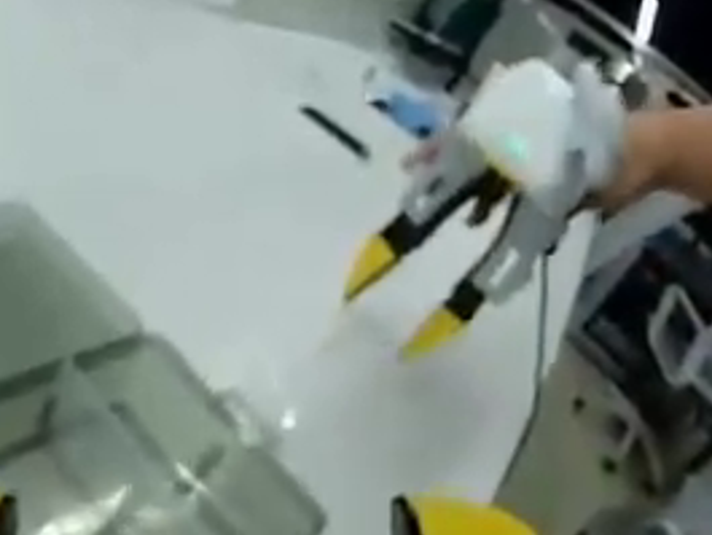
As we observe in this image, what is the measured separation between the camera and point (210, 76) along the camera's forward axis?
2.296 ft

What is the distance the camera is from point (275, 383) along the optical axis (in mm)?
335

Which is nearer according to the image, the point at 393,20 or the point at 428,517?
the point at 428,517

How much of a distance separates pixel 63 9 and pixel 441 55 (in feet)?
5.438

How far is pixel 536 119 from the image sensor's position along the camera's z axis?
0.275m

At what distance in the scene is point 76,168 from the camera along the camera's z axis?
0.384 metres

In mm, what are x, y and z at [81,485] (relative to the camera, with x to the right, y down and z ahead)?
(-112, 96, 212)

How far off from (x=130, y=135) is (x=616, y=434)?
272.4 cm

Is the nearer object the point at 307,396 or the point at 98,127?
the point at 307,396

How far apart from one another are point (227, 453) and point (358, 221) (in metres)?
0.374

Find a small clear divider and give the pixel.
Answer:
(240, 409)

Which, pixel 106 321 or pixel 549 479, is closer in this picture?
pixel 106 321

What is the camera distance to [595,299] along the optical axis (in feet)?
9.970

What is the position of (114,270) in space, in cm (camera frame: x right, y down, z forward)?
(-14.6, 0.2, 32.6)

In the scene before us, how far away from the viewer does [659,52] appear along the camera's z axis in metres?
4.876

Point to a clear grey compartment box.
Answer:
[119,506]

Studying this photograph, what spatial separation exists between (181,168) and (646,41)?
579.7 cm

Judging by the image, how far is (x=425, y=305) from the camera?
52.0 centimetres

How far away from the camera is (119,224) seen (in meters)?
0.363
